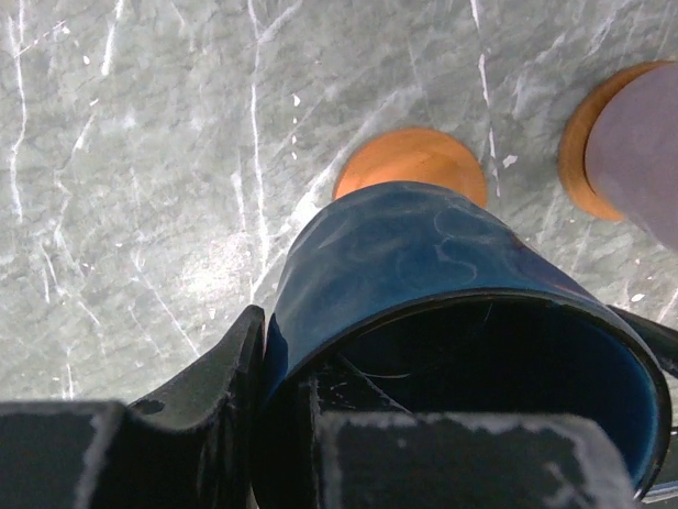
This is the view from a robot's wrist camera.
What distance separates pixel (508, 176) from the camera? Measure in inches. -> approximately 11.4 inches
Checking: how far is pixel (112, 243) from my camera right now? Measure in inches. -> approximately 11.0 inches
Ranking pixel (189, 402) and pixel (577, 14) by distance from the camera, which comes out farther? -> pixel (577, 14)
Need depth of pixel (659, 80) from the camera. Measure in inches. -> approximately 9.4 inches
How far off is pixel (638, 136) from pixel (112, 243)? Measure in inches. -> approximately 11.3 inches
Need depth of pixel (638, 136) from the camera. Measure in inches. -> approximately 9.1 inches
